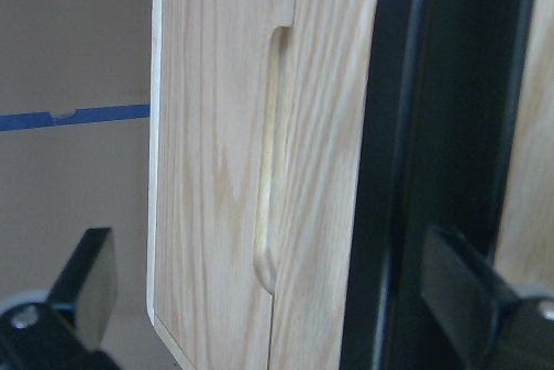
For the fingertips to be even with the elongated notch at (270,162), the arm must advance 80 millimetres.
